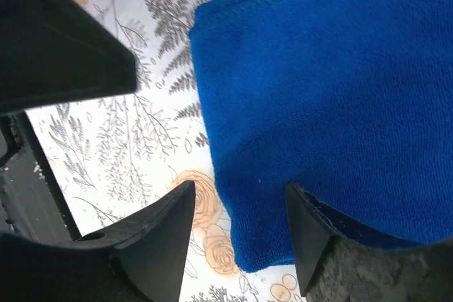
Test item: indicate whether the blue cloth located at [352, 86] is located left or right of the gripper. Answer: right
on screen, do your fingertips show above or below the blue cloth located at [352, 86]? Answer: below
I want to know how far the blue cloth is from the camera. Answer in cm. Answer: roughly 14 centimeters
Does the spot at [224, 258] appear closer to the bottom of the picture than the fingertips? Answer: yes
